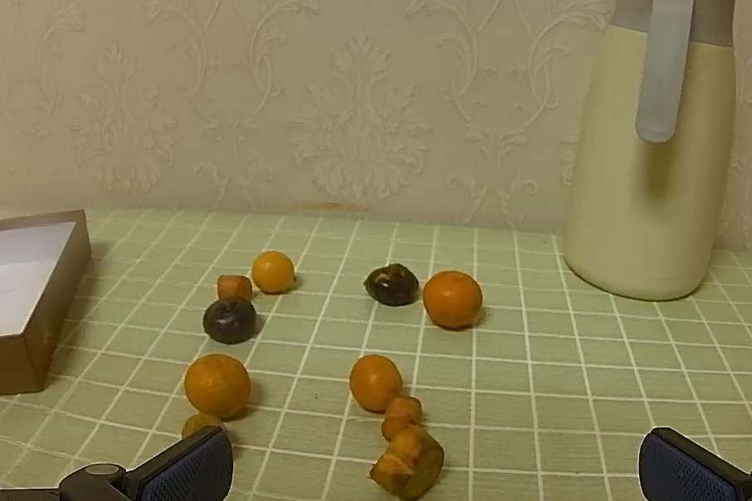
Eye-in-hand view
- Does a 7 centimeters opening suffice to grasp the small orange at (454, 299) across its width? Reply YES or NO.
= YES.
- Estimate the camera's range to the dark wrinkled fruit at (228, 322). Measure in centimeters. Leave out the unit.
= 41.4
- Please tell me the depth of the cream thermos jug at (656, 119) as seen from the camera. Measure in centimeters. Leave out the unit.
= 38.6
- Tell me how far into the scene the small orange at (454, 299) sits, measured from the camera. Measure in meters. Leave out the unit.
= 0.436
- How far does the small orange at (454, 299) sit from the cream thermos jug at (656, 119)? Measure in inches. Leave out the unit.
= 7.3
